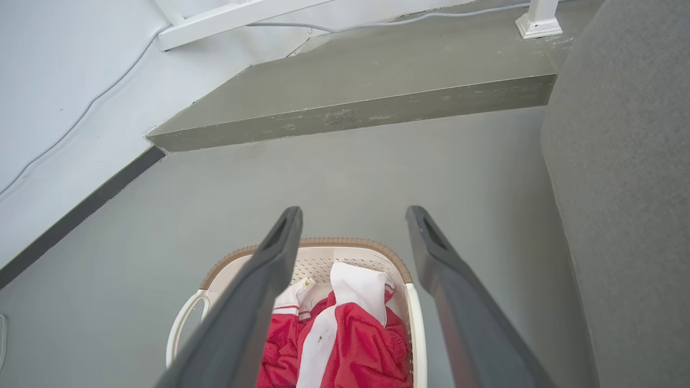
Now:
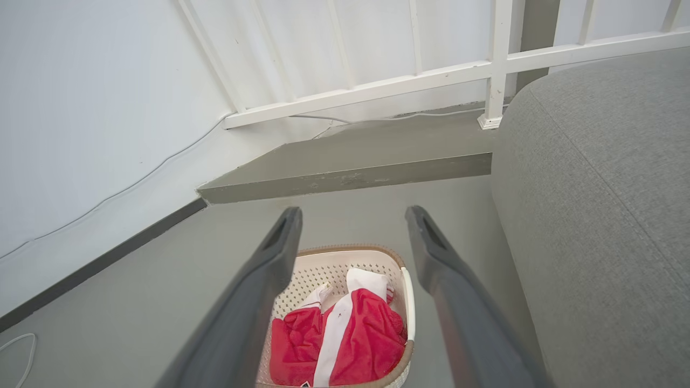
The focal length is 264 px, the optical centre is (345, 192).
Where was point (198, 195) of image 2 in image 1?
[150, 143]
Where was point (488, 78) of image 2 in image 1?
out of view
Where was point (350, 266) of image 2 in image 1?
[335, 260]
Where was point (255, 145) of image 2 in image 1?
[211, 70]
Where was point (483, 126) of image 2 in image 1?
[525, 33]
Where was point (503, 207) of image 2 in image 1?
[569, 183]
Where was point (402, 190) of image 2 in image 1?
[406, 131]
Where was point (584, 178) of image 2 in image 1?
out of view
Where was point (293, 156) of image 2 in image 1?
[261, 84]
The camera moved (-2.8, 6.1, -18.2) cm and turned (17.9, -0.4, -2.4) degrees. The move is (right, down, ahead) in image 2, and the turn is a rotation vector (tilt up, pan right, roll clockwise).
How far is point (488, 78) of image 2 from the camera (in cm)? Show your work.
Match in image 1: out of view, so can't triangulate
Depth ~ 71.2 cm
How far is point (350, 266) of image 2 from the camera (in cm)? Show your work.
Match in image 1: (335, 260)
Lens distortion: small
With the camera's turn undone = (335, 260) rotated by (-17.9, 0.4, 2.4) degrees = (330, 359)
Shift in y = 359 - 266 = 93 px
Pixels from centre = 359 - 192 = 167 px
Depth = (focal length * move down - pixels from centre * move ahead) / shift = (264 * 6.1 - 167 * (-18.2)) / 93 = (1610.4 - (-3039.4)) / 93 = 4649.8 / 93 = 50.0 cm
